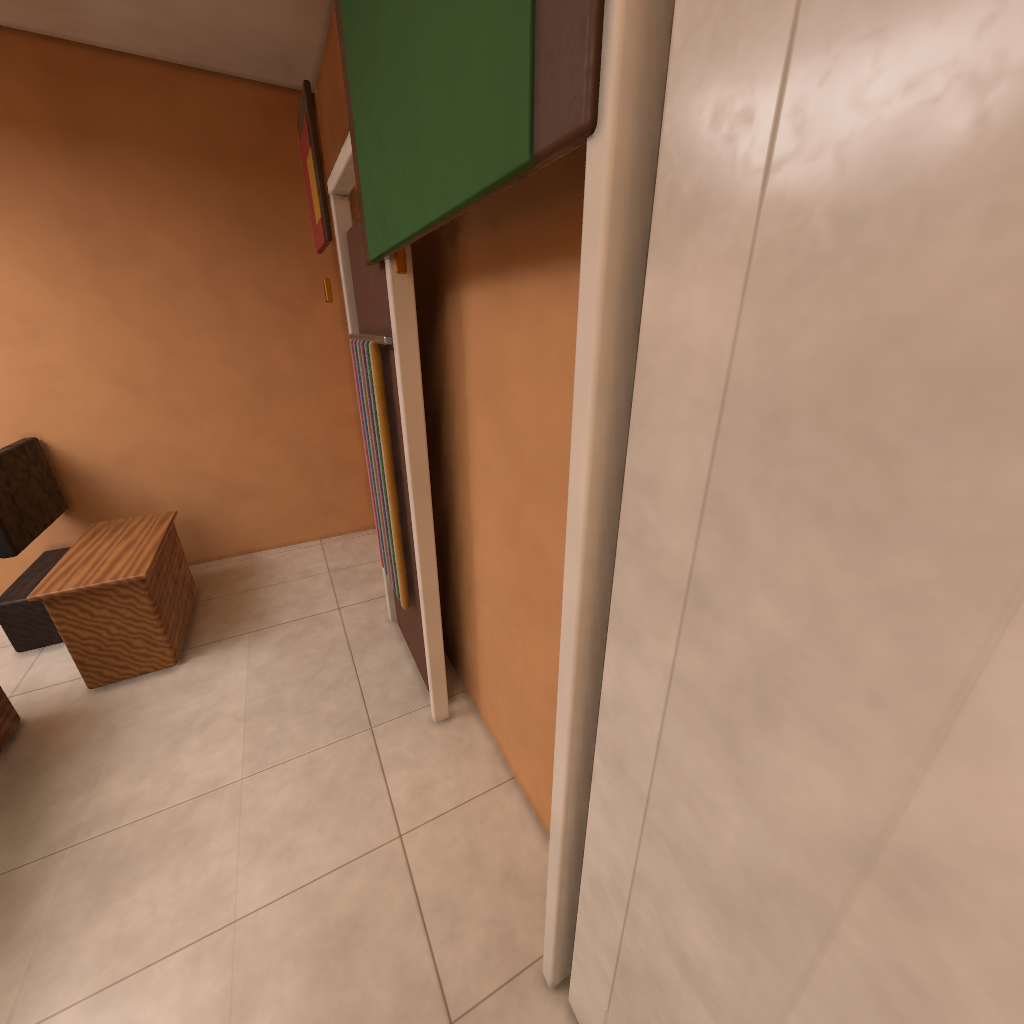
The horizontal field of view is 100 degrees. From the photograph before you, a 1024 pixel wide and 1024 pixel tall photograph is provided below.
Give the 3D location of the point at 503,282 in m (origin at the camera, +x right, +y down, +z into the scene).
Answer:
(-0.023, -0.624, 1.164)

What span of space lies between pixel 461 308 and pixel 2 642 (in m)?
3.573

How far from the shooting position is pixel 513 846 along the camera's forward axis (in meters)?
1.613

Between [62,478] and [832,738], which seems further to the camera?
[62,478]

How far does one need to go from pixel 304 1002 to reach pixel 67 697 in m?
2.079

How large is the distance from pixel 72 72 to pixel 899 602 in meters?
4.275

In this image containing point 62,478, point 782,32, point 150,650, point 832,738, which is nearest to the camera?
point 782,32

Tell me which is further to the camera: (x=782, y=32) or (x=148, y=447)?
(x=148, y=447)

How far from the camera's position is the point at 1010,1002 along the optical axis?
33.2 cm

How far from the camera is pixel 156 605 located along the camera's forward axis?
234.2cm

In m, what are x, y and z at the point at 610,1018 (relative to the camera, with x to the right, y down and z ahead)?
(0.230, 1.185, 1.002)

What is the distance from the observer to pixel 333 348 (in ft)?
11.377

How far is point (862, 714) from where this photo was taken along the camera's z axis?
1.273 feet

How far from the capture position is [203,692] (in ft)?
7.538

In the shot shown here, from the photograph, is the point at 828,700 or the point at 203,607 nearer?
the point at 828,700

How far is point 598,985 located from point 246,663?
2.302 meters

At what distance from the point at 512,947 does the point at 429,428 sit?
1.924 meters

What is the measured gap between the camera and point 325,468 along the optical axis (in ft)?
12.338

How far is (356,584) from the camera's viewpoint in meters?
3.262

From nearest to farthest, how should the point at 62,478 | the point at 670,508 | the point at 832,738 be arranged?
the point at 832,738, the point at 670,508, the point at 62,478

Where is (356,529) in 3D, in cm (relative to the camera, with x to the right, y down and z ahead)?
(-148.4, 16.7, 408.6)

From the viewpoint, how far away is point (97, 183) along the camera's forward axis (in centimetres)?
257.8

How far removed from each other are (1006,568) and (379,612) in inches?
118.12
